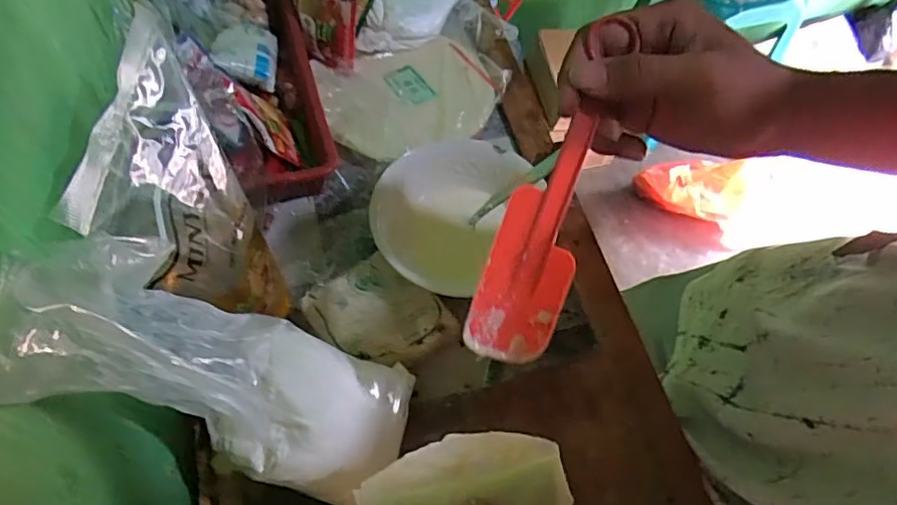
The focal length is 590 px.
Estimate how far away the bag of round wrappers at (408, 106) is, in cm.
62.7
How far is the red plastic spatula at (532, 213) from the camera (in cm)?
32.8
